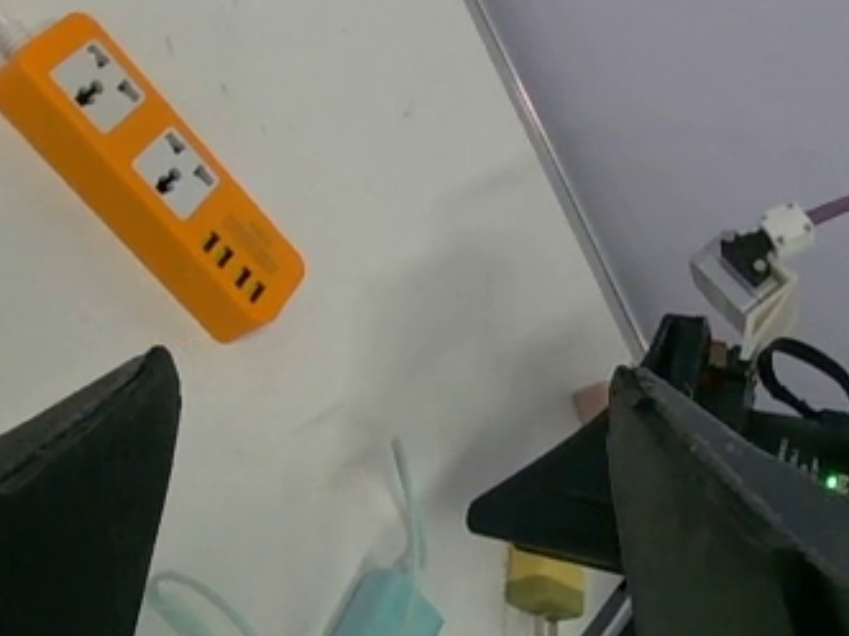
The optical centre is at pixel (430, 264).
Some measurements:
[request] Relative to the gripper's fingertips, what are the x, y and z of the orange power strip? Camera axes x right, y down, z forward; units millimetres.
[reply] [-144, -89, 268]
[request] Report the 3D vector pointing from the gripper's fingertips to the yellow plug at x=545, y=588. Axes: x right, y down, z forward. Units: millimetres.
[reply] [69, 161, 401]
